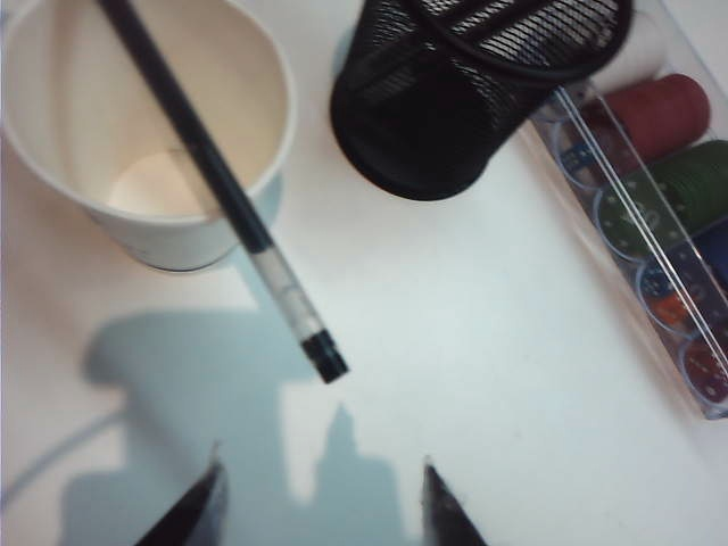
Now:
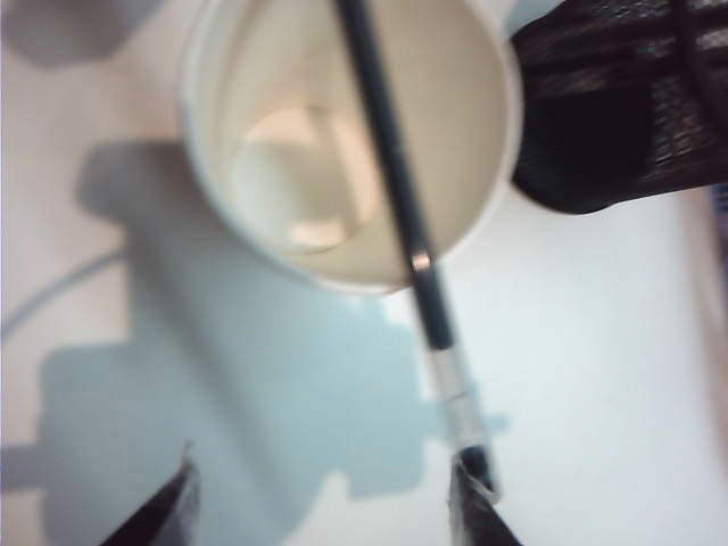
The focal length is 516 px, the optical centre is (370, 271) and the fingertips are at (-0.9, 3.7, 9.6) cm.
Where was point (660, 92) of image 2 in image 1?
[464, 68]
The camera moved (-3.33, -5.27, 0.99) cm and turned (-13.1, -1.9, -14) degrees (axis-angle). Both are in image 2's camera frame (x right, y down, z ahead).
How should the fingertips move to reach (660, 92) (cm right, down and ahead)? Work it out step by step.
Match in image 1: (464, 68)
Lens distortion: small
Without the rotation = (464, 68) rotated by (13.1, 1.9, 14) degrees = (563, -49)
Shift in y = -49 - 92 = -141 px
Pixels from centre = -49 - 271 = -320 px
Depth = (focal length * move down - pixels from centre * move ahead) / shift = (516 * (-5.27) - (-320) * 0.99) / (-141) = (-2719.32 - (-316.8)) / (-141) = -2402.52 / (-141) = 17.0 cm
Right of the camera = (x - centre x) * depth / focal length = (660 - 370) * 17.0 / 516 = 9.6 cm
Down from the camera = (y - centre y) * depth / focal length = (92 - 271) * 17.0 / 516 = -5.9 cm
From the fingertips = (right, down, depth) - fingertips = (9.6, -5.9, 17.0) - (-0.9, 3.7, 9.6) = (10.5, -9.6, 7.4) cm
If I closed now, would that point be between the fingertips? no
